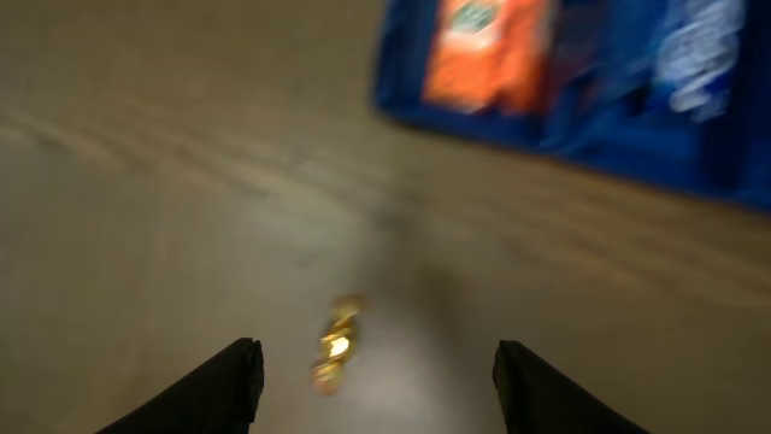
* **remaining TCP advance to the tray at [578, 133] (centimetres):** 12.9
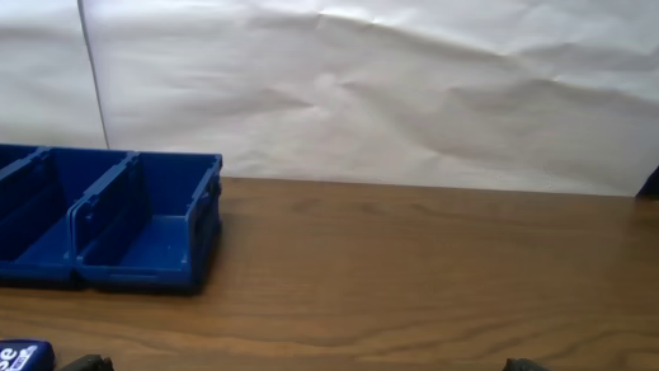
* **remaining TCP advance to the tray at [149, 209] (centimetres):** 36.1
